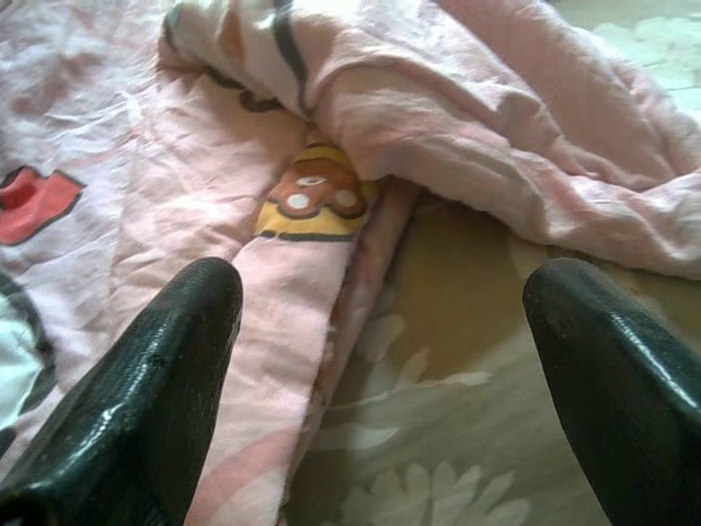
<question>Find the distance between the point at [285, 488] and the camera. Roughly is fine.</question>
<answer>approximately 14 centimeters</answer>
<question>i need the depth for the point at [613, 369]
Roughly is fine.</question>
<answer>approximately 7 centimeters</answer>
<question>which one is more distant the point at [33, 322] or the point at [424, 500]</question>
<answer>the point at [33, 322]</answer>
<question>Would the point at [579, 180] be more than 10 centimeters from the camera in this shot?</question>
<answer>yes</answer>
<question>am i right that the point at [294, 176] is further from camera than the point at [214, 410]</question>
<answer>yes</answer>
